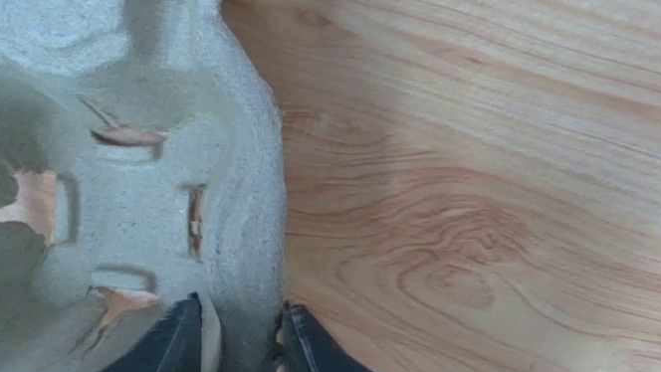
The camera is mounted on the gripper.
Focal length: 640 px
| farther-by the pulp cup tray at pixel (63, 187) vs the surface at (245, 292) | 3.4 cm |
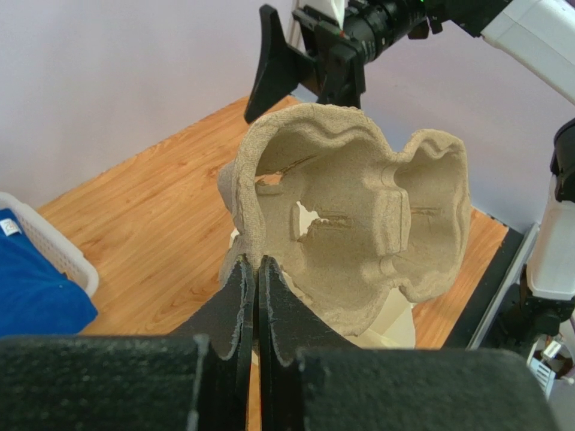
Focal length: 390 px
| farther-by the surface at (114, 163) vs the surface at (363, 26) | 42.2 cm |
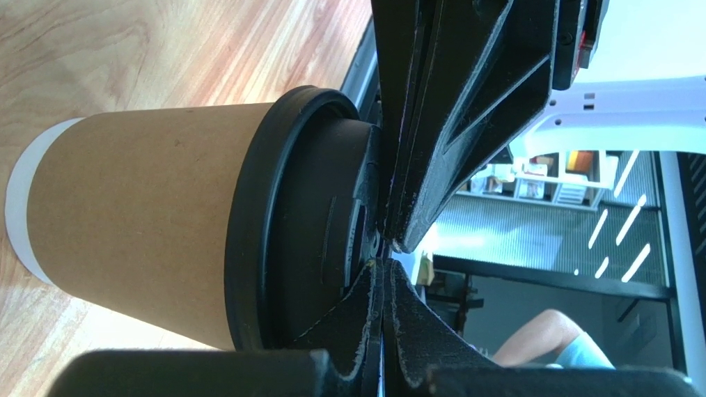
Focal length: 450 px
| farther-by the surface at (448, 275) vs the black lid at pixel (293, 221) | 406.2 cm |
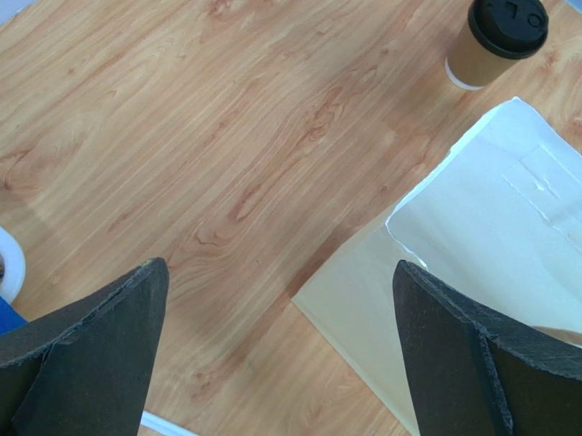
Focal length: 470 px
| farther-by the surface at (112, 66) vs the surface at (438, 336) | 40.8 cm |
